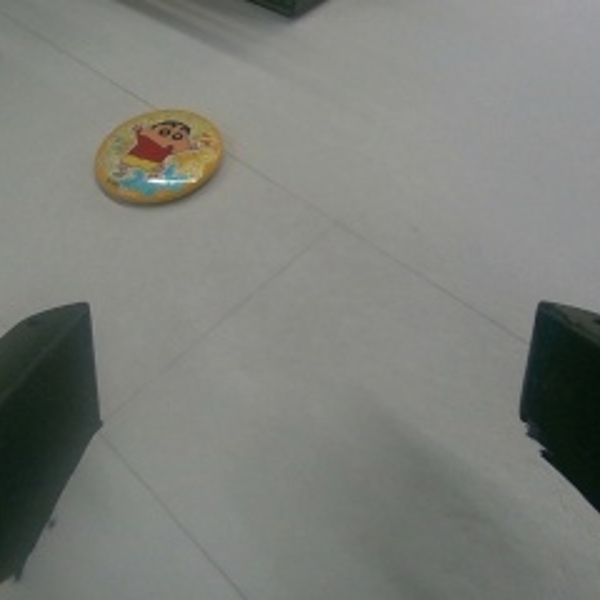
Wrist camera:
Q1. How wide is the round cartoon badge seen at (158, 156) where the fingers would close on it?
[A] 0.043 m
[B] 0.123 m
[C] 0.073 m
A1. A

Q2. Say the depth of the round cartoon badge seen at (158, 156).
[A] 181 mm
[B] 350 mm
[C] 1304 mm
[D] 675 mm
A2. A

